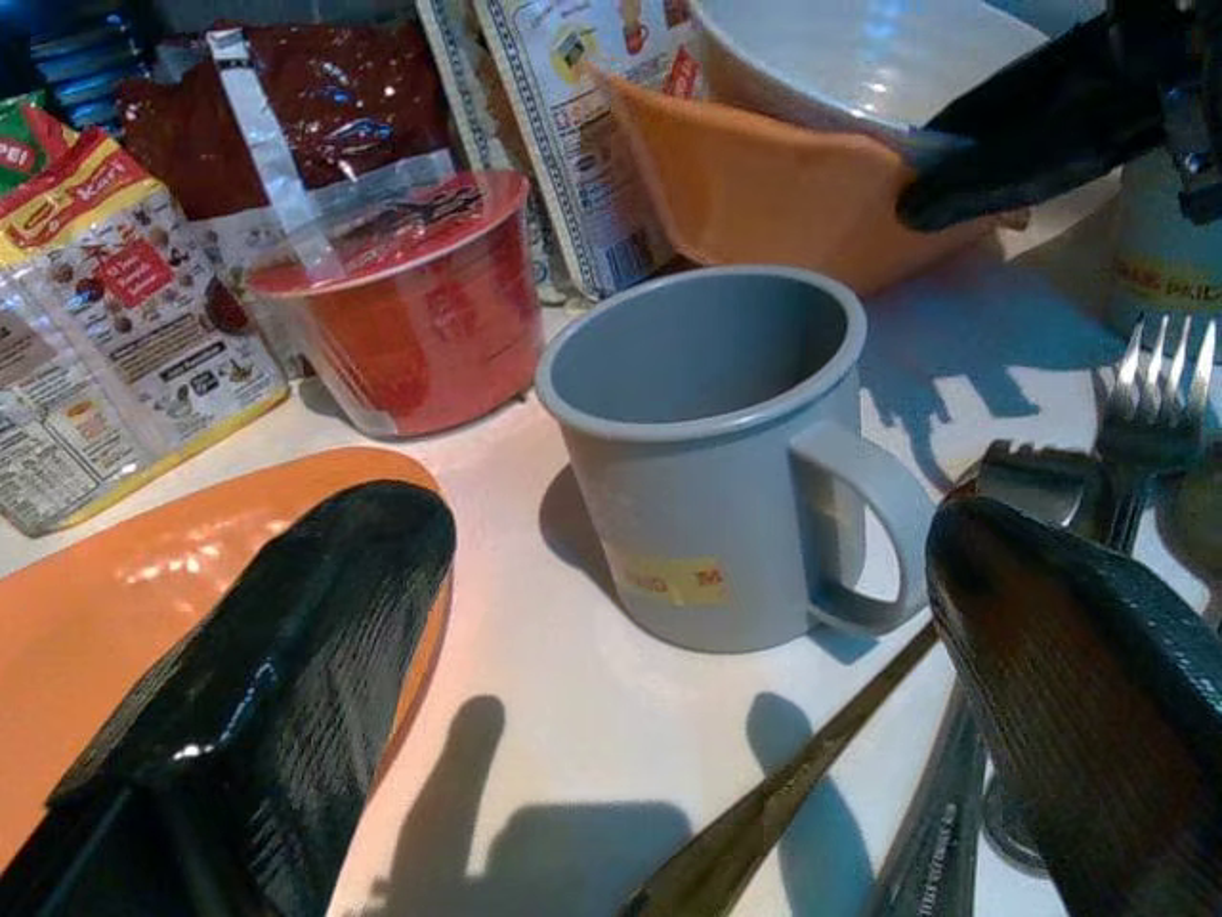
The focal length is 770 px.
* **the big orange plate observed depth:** 28.3 cm
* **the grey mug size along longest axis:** 10.7 cm
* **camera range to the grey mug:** 17.1 cm
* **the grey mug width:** 7.1 cm
